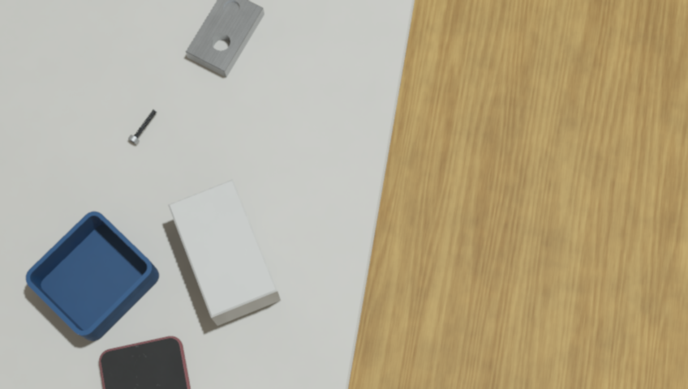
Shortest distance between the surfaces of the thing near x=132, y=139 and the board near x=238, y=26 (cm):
5.8
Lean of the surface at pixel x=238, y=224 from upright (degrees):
90
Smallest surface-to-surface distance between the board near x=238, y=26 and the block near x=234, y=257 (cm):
10.9
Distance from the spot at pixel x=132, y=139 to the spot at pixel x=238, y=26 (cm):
13.8
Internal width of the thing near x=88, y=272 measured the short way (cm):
6.8
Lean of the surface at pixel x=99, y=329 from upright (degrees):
1
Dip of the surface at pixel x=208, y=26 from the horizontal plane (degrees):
0
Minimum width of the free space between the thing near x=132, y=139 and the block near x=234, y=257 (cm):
7.5
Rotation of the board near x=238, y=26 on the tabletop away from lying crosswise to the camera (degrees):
62
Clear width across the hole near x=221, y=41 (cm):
1.7
